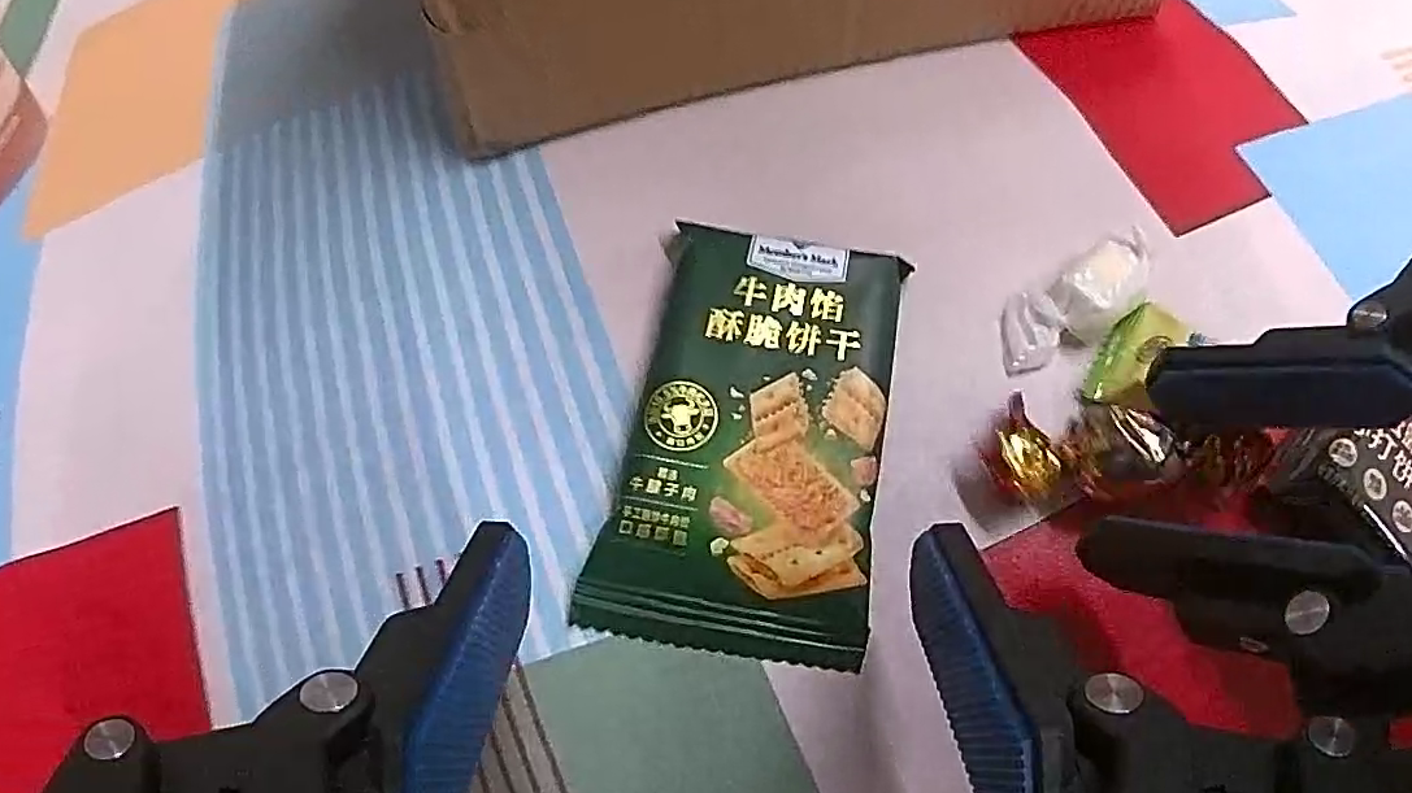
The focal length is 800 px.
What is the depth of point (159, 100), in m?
0.218
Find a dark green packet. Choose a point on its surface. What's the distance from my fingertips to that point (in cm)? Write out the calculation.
Where the fingertips would meet: pixel (718, 545), depth ≈ 13.1 cm
Dark green packet: pixel (739, 545), depth ≈ 13.8 cm
Ahead = object depth − fingertip depth = 13.8 − 13.1 = 0.7 cm
Right of the fingertips ≈ 0.4 cm
Down from the fingertips ≈ 0.2 cm
Distance = √(ahead² + right² + down²) = √(0.7² + 0.4² + 0.2²) = 0.8 cm
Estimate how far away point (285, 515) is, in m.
0.149
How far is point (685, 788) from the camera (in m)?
0.125
